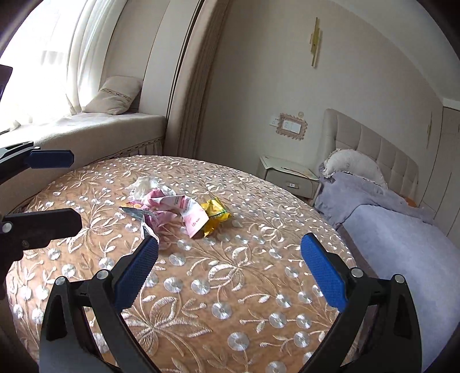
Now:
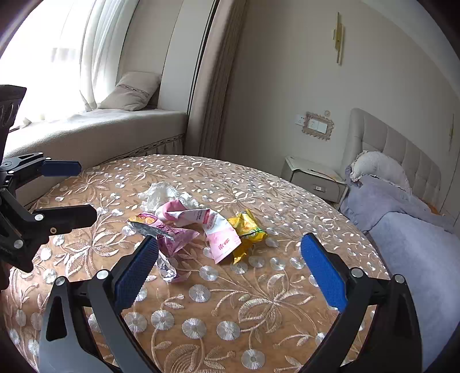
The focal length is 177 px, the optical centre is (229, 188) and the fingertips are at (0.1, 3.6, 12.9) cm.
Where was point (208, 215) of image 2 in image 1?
[183, 200]
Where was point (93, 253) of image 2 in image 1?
[91, 233]
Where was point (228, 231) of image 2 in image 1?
[199, 212]
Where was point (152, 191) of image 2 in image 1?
[138, 183]
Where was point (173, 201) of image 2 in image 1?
[155, 190]
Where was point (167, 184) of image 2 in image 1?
[150, 178]
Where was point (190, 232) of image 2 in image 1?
[170, 214]
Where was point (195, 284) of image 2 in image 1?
[174, 253]
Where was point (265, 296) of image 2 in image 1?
[231, 263]
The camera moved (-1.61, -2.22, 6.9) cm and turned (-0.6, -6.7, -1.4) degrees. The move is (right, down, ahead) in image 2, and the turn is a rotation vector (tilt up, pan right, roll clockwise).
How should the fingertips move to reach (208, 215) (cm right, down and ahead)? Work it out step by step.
Same point in image 1: (183, 200)
Lens distortion: small
Corrected for the turn = (183, 200) rotated by (0.6, 6.7, 1.4) degrees = (204, 197)
Parallax in y = 197 − 215 = -18 px
Pixels from centre = 197 − 188 = 9 px
Depth = (focal length × move down − pixels from centre × move ahead) / parallax = (177 × (-2.22) − 9 × 6.9) / (-18) = (-392.94 − 62.1) / (-18) = -455.04 / (-18) = 25.3 cm
Right of the camera ≈ -3.1 cm
Down from the camera ≈ 4.0 cm
Offset = (right, down, depth) − fingertips = (-3.1, 4.0, 25.3) − (0.1, 3.6, 12.9) = (-3.2, 0.4, 12.4) cm
Between the fingers? no
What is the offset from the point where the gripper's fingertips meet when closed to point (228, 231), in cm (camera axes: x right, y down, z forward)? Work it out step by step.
Same point in image 1: (199, 212)
Lens distortion: small
Corrected for the turn = (199, 212) rotated by (0.6, 6.7, 1.4) degrees = (219, 209)
Parallax in y = 209 − 231 = -22 px
Pixels from centre = 209 − 188 = 21 px
Depth = (focal length × move down − pixels from centre × move ahead) / parallax = (177 × (-2.22) − 21 × 6.9) / (-22) = (-392.94 − 144.9) / (-22) = -537.84 / (-22) = 24.4 cm
Right of the camera ≈ -0.1 cm
Down from the camera ≈ 6.1 cm
Offset = (right, down, depth) − fingertips = (-0.1, 6.1, 24.4) − (0.1, 3.6, 12.9) = (-0.2, 2.5, 11.5) cm
Between the fingers? no
